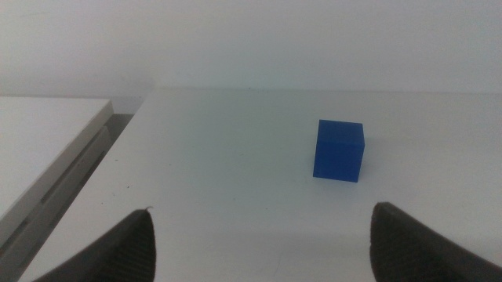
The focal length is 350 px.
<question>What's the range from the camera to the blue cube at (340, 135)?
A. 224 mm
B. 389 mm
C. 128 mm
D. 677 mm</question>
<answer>B. 389 mm</answer>
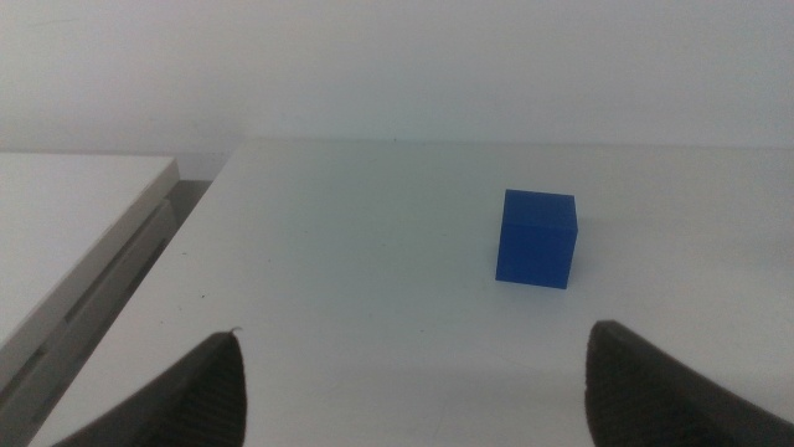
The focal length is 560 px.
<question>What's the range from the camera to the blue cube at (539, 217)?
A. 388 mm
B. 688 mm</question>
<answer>A. 388 mm</answer>
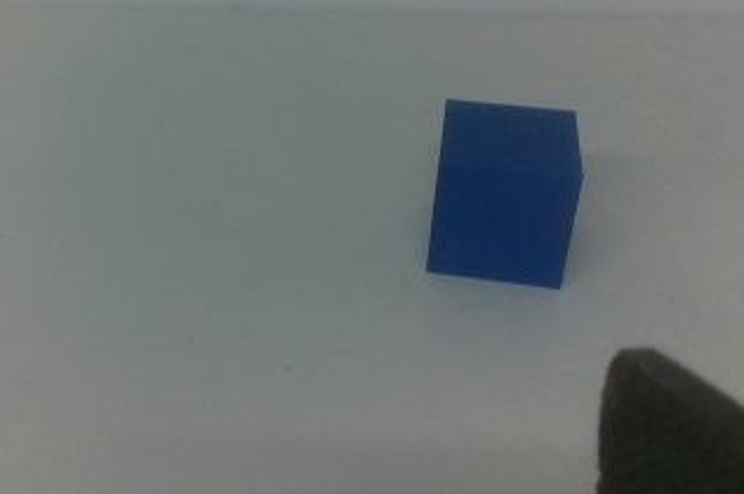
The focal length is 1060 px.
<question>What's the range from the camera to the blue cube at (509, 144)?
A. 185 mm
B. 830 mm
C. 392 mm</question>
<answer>C. 392 mm</answer>
